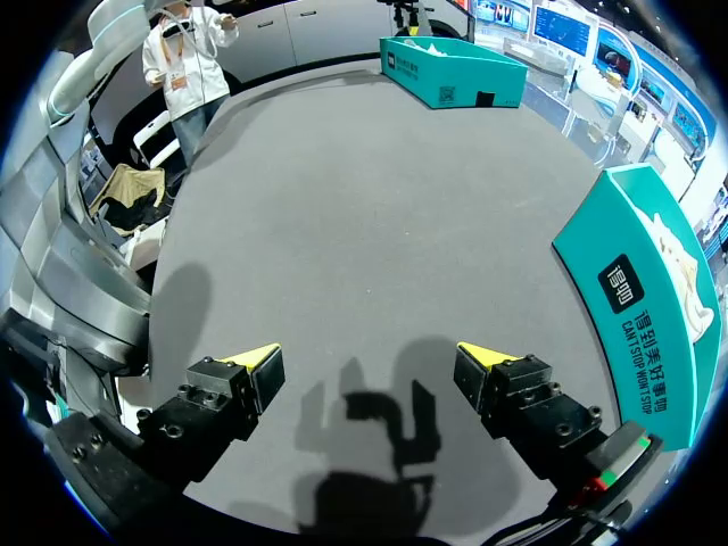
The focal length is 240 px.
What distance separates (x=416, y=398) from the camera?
0.655 ft

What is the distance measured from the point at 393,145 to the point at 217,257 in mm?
344

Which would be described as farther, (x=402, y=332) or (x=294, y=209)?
(x=294, y=209)

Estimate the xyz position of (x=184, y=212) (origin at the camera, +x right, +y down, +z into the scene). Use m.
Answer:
(-0.364, -0.098, 0.367)

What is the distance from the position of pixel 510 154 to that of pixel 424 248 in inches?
11.47

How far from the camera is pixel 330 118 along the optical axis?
1.543 feet

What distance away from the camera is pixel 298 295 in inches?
10.44

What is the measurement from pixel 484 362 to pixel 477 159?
0.38 meters

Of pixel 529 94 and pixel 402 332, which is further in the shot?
pixel 529 94

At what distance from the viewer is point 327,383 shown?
214 millimetres

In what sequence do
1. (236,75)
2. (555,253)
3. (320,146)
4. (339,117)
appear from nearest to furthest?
(555,253)
(320,146)
(339,117)
(236,75)

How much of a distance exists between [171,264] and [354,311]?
0.33 meters

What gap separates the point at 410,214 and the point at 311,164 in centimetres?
20.1

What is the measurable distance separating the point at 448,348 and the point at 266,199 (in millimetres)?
331

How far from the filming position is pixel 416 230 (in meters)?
0.30

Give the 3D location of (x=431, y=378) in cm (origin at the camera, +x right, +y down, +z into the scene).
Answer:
(6.0, 11.3, 20.9)

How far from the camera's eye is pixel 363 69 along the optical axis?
688 mm

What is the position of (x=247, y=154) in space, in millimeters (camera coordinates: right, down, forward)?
(-261, -230, 434)

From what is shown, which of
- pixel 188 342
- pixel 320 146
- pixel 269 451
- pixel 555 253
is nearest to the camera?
pixel 269 451

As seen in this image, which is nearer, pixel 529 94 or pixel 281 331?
pixel 281 331

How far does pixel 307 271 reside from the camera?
0.918 ft

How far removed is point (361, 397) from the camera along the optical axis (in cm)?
20.5

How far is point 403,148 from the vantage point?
0.39 m
